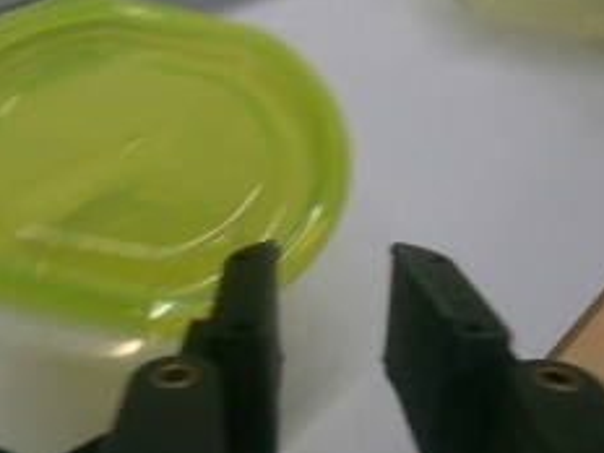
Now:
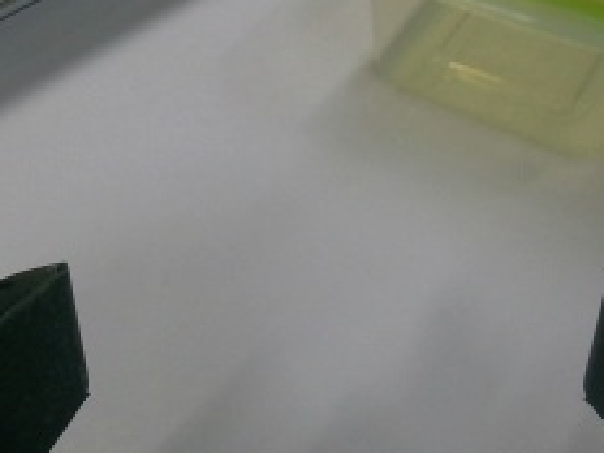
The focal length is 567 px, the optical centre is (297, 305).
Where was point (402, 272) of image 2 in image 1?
[375, 243]
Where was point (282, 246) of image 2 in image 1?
hidden
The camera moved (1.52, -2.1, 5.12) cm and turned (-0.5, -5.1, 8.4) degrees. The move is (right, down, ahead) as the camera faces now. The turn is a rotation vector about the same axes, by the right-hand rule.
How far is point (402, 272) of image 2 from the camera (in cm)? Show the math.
Match in image 1: (375, 243)
Lens distortion: small
With the camera's turn undone = (375, 243) rotated by (0.5, 5.1, -8.4) degrees = (417, 222)
Parallax in y = 222 − 272 = -50 px
Pixels from centre = 222 − 305 = -83 px
Depth = (focal length × move down − pixels from centre × move ahead) / parallax = (567 × (-2.1) − (-83) × 5.12) / (-50) = (-1190.7 − (-424.96)) / (-50) = -765.74 / (-50) = 15.3 cm
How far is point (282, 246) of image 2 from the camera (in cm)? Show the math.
Match in image 1: hidden, so can't triangulate
Depth by eye ≈ 15.9 cm
